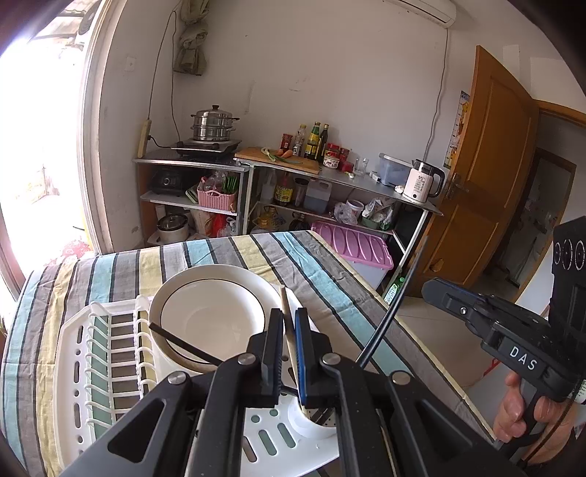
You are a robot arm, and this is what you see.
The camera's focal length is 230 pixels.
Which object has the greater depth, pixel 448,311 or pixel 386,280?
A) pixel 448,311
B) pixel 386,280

B) pixel 386,280

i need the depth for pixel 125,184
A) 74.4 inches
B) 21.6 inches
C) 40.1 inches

C) 40.1 inches

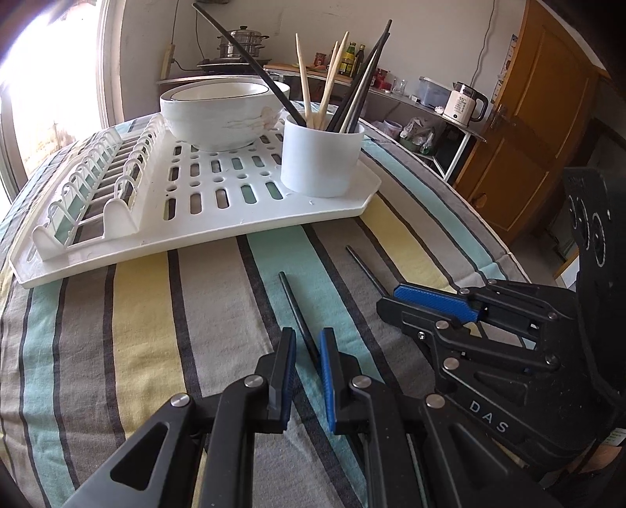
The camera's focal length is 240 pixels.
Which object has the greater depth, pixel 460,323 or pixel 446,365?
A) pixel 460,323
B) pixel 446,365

A) pixel 460,323

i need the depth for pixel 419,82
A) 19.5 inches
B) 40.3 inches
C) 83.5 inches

B) 40.3 inches

